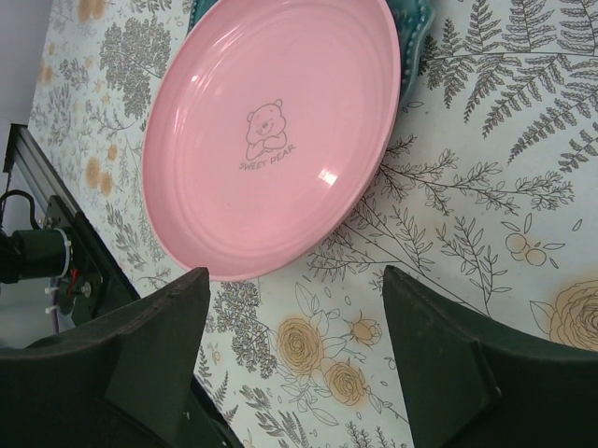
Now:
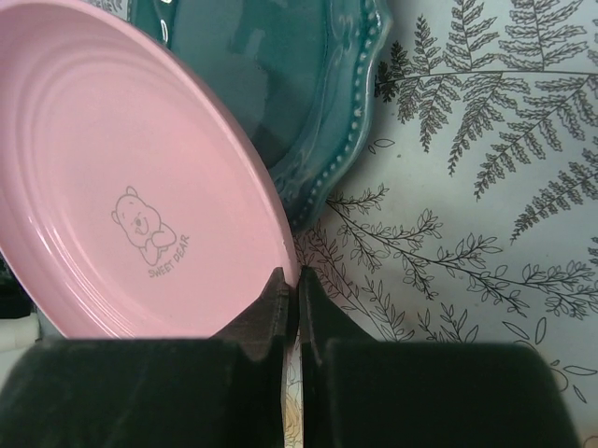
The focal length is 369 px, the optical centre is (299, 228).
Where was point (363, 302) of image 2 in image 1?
[389, 228]
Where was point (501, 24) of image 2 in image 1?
[503, 24]
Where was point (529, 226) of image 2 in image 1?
[520, 152]
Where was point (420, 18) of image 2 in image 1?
[448, 19]
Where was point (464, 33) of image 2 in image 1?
[479, 29]
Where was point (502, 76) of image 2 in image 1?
[503, 55]
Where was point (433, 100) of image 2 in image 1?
[454, 73]
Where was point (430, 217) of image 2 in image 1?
[449, 154]
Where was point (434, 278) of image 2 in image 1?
[450, 199]
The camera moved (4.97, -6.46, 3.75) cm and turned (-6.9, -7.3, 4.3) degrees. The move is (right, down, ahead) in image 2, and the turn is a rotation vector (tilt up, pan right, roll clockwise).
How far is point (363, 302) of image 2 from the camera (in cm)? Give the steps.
In image 1: (389, 228)
Lens distortion: small
With the camera's turn undone = (389, 228) rotated by (6.9, 7.3, -4.3) degrees = (440, 173)
Shift in y = 173 - 302 = -129 px
Pixels from centre = 173 - 228 = -55 px
Depth = (focal length × move down - pixels from centre × move ahead) / shift = (369 × (-6.46) - (-55) × 3.75) / (-129) = (-2383.74 - (-206.25)) / (-129) = -2177.49 / (-129) = 16.9 cm
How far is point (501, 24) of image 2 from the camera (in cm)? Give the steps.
In image 1: (503, 24)
Lens distortion: small
With the camera's turn undone = (503, 24) rotated by (6.9, 7.3, -4.3) degrees = (570, -80)
Shift in y = -80 - 24 = -104 px
Pixels from centre = -80 - 228 = -308 px
Depth = (focal length × move down - pixels from centre × move ahead) / shift = (369 × (-6.46) - (-308) × 3.75) / (-104) = (-2383.74 - (-1155)) / (-104) = -1228.74 / (-104) = 11.8 cm
